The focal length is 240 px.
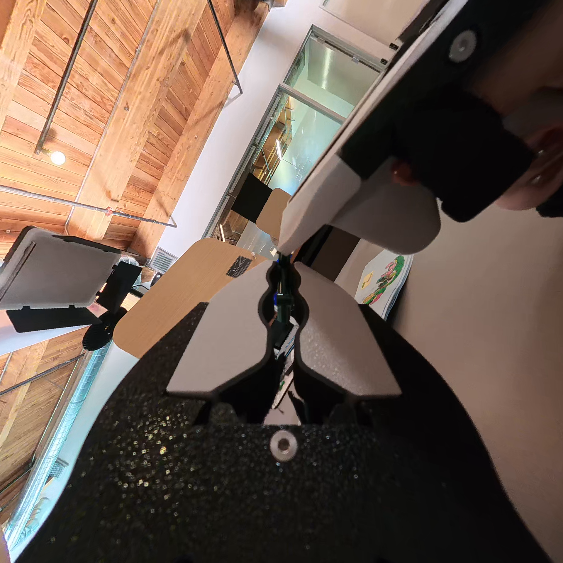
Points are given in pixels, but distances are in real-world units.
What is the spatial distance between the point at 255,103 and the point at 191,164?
143.3cm

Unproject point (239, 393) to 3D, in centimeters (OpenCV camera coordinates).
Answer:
(-1.2, 3.2, 6.7)

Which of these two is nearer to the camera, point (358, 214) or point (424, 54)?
point (424, 54)

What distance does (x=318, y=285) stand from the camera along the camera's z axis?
105 millimetres

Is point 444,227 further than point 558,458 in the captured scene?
Yes

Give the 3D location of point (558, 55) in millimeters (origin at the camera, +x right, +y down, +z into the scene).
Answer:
(83, -68, 71)

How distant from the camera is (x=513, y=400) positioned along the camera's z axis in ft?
0.338

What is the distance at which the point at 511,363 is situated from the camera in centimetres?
11.2

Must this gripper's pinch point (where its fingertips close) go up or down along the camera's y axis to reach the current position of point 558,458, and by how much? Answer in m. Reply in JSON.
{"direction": "down", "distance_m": 0.071}

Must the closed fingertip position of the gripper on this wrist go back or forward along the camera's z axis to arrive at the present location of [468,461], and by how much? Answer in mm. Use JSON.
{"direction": "back", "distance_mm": 93}

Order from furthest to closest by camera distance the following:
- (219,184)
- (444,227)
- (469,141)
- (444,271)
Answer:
(219,184)
(444,227)
(444,271)
(469,141)

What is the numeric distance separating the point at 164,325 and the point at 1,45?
2.391 metres

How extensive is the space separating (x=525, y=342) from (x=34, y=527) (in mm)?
7900

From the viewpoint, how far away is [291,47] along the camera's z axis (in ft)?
12.079

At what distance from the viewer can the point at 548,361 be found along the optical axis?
0.325 feet

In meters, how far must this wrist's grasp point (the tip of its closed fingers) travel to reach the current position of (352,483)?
0.111

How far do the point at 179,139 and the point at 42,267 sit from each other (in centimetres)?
414.0

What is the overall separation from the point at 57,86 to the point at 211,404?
11.096 feet

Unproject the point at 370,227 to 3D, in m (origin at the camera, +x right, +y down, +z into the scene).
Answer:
(0.039, -0.023, 0.103)

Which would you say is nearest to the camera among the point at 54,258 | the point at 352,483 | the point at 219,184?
the point at 352,483

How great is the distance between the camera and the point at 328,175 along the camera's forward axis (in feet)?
0.287

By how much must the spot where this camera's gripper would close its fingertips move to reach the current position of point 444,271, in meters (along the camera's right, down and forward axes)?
(0.136, 0.001, 0.055)

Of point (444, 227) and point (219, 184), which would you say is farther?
point (219, 184)

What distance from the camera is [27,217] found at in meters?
2.441

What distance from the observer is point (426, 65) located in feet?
0.206

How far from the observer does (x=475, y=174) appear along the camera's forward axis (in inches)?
3.13

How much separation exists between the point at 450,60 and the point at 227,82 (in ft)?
15.936
